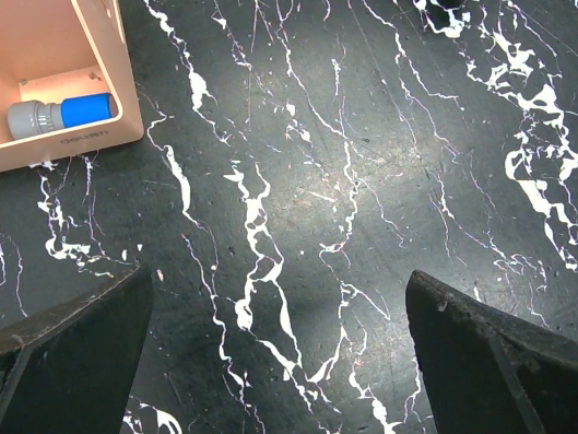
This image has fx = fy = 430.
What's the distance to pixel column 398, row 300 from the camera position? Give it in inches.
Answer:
11.5
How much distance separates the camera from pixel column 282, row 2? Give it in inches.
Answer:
12.4
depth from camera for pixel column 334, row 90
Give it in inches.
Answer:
12.1
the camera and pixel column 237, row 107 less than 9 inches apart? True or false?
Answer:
False.
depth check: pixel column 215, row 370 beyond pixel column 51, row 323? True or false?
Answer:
True.
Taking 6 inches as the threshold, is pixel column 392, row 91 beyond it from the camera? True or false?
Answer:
True.
